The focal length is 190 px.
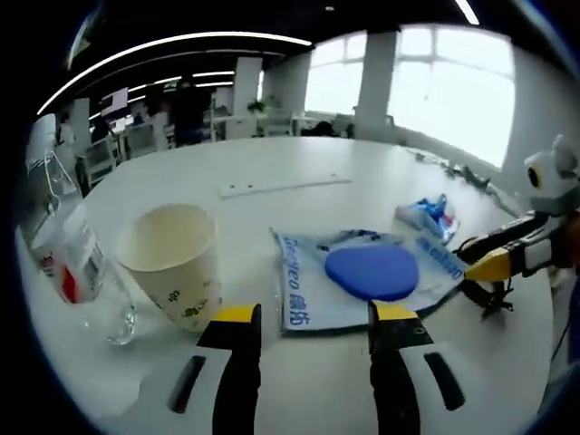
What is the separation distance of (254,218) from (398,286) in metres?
0.196

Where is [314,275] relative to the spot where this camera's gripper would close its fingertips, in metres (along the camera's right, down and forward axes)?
(0.007, -0.003, 0.048)

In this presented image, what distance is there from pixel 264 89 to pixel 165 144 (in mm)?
4480

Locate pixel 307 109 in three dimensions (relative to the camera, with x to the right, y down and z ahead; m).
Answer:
(-0.030, -2.564, 3.793)

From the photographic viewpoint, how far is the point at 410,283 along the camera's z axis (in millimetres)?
167

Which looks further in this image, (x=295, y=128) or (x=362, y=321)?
(x=295, y=128)

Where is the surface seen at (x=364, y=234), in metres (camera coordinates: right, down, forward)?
(0.071, 0.014, 0.239)

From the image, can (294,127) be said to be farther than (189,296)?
Yes

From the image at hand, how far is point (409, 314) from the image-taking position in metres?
0.089

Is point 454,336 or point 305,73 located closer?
point 454,336

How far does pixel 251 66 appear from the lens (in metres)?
3.831

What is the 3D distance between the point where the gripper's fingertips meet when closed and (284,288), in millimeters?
25

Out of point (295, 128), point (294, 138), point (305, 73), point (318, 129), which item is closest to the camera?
point (294, 138)

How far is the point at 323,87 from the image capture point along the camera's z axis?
3236 millimetres

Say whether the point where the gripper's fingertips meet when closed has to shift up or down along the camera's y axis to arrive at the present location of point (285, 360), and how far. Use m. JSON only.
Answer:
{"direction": "down", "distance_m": 0.046}

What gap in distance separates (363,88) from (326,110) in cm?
108.1

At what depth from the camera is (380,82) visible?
213.5cm

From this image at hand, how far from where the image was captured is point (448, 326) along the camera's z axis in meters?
0.133

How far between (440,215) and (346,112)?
3.344 metres

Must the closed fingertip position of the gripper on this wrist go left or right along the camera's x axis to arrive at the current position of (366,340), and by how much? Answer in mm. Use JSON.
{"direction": "right", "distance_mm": 48}

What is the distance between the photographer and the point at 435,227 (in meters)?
0.245

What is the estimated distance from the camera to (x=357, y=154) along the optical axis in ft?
2.264

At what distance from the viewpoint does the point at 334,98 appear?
10.130 ft

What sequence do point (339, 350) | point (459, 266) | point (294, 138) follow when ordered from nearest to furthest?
point (339, 350), point (459, 266), point (294, 138)

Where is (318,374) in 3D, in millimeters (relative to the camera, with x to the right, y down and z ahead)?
(7, 105, 103)

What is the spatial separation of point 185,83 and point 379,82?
2.707 m

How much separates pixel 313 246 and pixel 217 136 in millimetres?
3007
